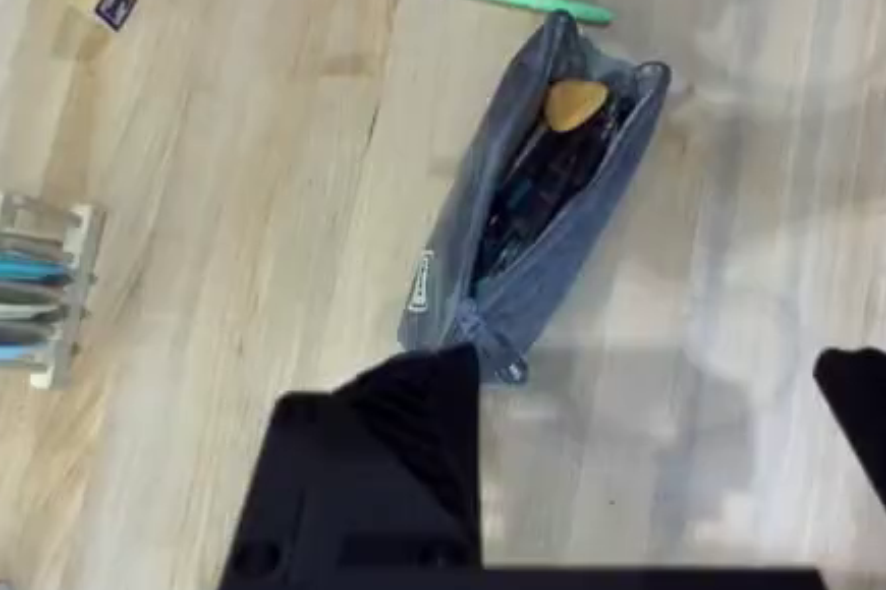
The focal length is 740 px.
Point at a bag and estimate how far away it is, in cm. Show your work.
Location: (489, 312)
Endpoints: (460, 169), (598, 235)
Apparent span = sqrt((598 - 460)^2 + (235 - 169)^2) = 153 px
Physical span: about 8.6 cm
Depth = focal length * physical span / apparent span = 740 * 8.6 / 153 = 41.6 cm
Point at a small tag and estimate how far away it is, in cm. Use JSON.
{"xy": [416, 304], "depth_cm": 45.1}
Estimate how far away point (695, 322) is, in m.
0.475
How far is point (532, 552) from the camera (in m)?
0.464
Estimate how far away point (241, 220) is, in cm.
51.1
